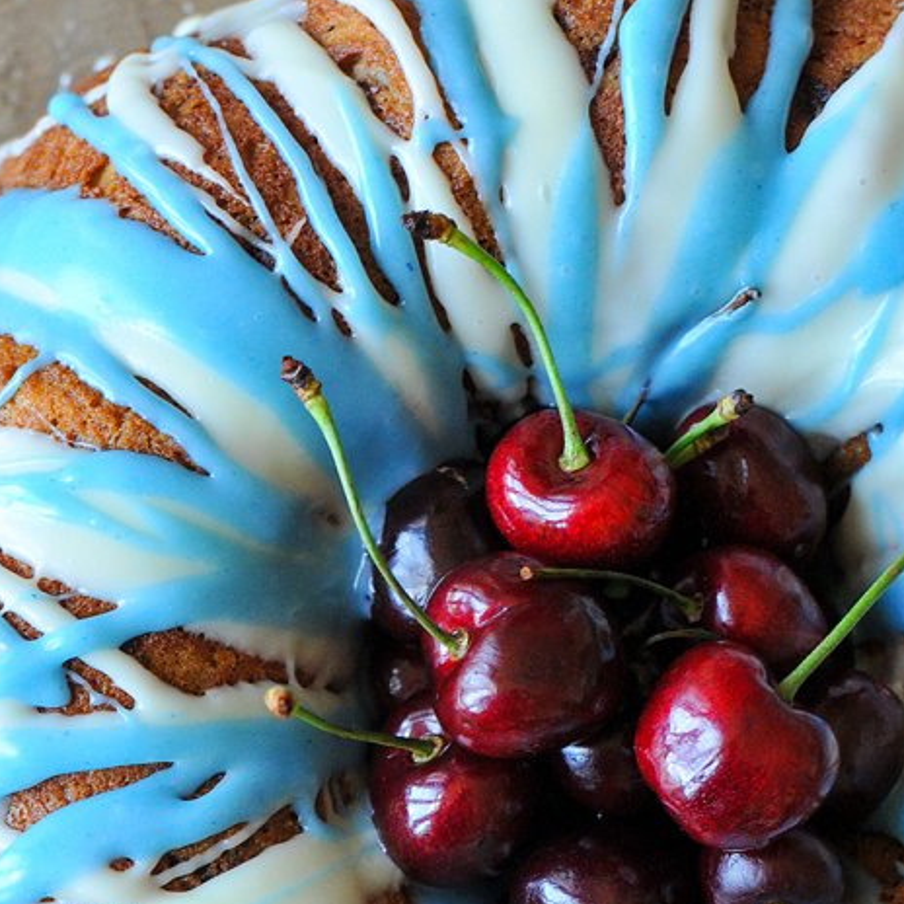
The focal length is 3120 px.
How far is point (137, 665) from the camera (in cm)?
39.3
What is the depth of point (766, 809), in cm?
37.2
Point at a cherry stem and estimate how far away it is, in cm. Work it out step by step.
Position in the image: (353, 503)
Edge pixels: (287, 359), (454, 657)
Size in pixels = sqrt((454 - 287)^2 + (657 - 359)^2) = 342 px
Real size ≈ 4.1 cm
Distance from the camera = focal length * real size / size in pixels = 3120 * 4.1 / 342 = 37.4 cm
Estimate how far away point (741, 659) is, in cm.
37.6
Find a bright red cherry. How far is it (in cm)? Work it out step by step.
Position in the image: (733, 749)
Edge pixels: (665, 673), (795, 821)
Size in pixels = sqrt((795 - 665)^2 + (821 - 673)^2) = 197 px
Real size ≈ 2.4 cm
Distance from the camera = focal length * real size / size in pixels = 3120 * 2.4 / 197 = 38.0 cm
